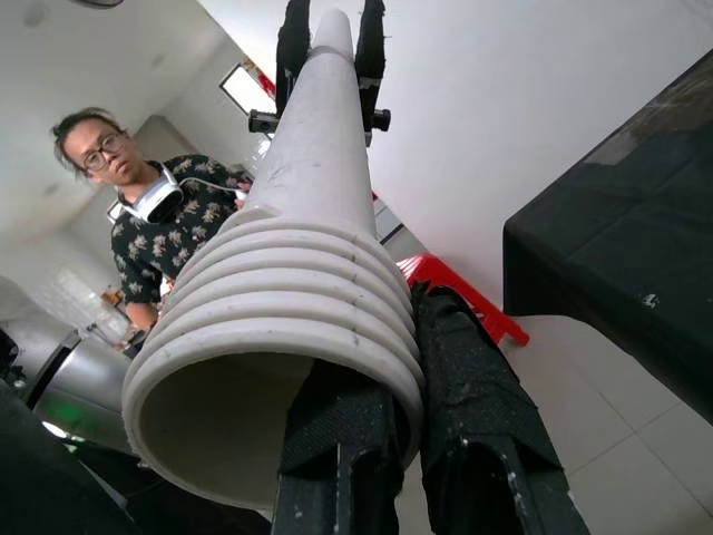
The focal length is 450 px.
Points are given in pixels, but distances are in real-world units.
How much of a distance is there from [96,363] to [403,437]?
0.339 m

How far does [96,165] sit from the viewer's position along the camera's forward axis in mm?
1241

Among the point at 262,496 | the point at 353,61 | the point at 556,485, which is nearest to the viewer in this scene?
the point at 556,485

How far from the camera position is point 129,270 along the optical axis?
4.555ft

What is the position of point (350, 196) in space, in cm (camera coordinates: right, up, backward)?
(-0.3, 1.5, -10.5)

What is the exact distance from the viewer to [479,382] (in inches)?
2.50

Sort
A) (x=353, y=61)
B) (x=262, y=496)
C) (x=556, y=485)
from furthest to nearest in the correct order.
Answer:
(x=353, y=61)
(x=262, y=496)
(x=556, y=485)

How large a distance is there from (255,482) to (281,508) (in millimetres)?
31

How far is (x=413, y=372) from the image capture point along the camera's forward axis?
0.221 ft

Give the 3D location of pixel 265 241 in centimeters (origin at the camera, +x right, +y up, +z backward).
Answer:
(-1.6, 0.3, -7.3)

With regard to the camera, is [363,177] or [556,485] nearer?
[556,485]

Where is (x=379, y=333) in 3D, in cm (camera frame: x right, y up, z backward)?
(0.3, -1.0, -6.4)

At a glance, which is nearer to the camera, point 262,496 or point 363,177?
point 262,496

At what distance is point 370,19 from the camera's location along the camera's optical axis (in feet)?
0.805

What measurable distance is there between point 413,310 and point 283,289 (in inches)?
1.10

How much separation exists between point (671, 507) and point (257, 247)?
3.385ft

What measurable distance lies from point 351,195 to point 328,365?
0.166ft

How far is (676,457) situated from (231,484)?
101.3 centimetres

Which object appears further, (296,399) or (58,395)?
(58,395)

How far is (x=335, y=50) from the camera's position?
0.817ft

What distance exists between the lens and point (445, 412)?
0.060 metres

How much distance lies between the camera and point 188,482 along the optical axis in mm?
77

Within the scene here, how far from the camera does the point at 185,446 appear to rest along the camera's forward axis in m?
0.078
